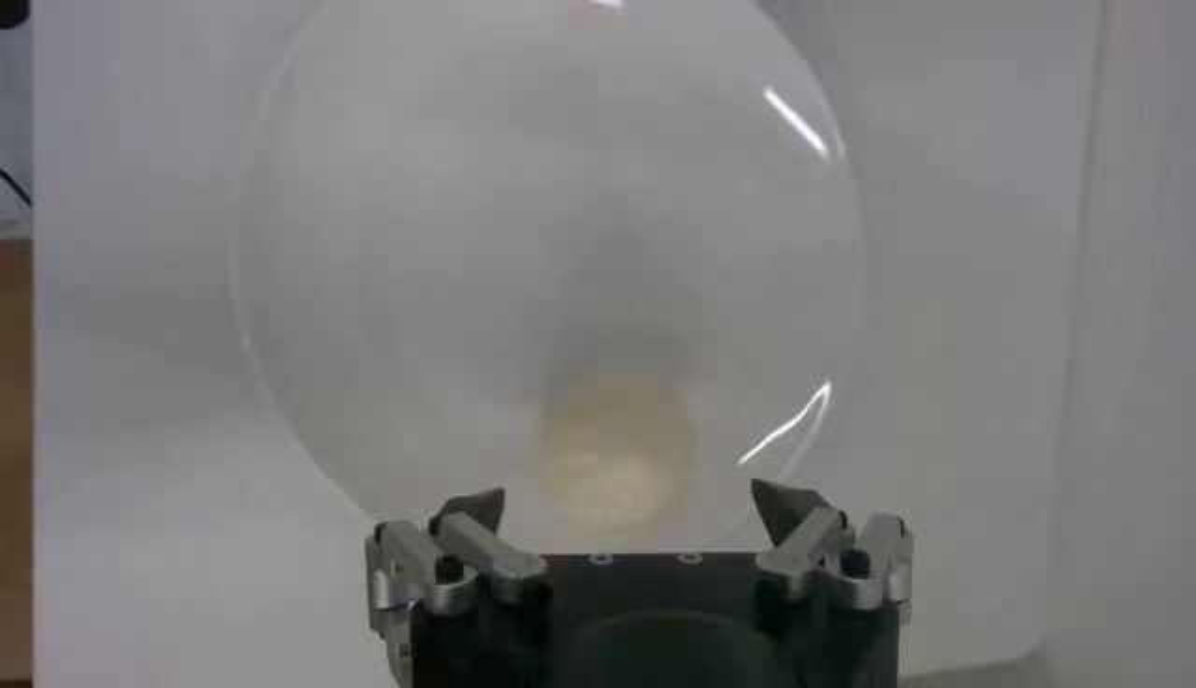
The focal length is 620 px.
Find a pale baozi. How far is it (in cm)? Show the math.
Location: (612, 445)
Endpoints: (559, 507), (671, 394)
Size in pixels = √((671 − 559)² + (507 − 394)²) = 159 px
True size ≈ 8.5 cm
Distance from the camera = focal length × true size / size in pixels = 620 × 8.5 / 159 = 33.1 cm
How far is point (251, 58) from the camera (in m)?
0.275
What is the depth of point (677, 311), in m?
0.334
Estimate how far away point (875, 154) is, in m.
0.366
